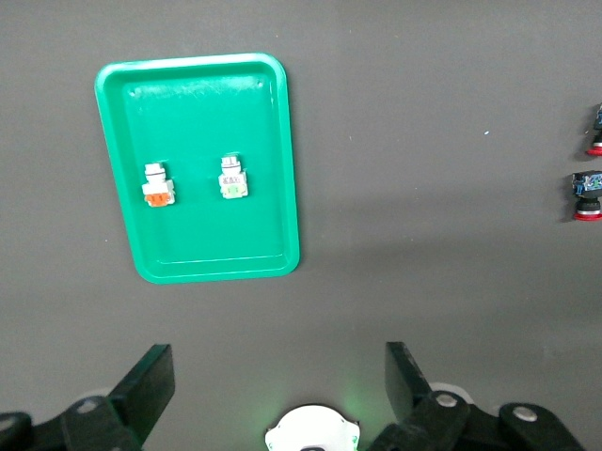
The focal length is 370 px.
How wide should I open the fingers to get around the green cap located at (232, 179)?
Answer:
4.1 centimetres.
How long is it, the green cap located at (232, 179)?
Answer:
6.4 centimetres.
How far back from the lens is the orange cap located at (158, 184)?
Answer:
54.2 centimetres.
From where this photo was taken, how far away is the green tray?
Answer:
59.8 centimetres.
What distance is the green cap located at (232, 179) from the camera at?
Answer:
54.1 centimetres.
